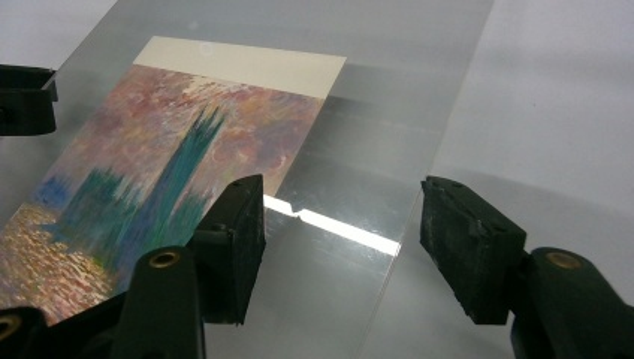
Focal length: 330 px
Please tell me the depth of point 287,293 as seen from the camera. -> About 145 millimeters.
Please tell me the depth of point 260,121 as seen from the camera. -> About 134 millimeters.
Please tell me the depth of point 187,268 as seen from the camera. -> About 63 millimeters.
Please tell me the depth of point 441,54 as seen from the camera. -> About 148 millimeters.
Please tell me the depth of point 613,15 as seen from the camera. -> About 125 millimeters.
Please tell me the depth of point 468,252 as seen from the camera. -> About 73 millimeters.
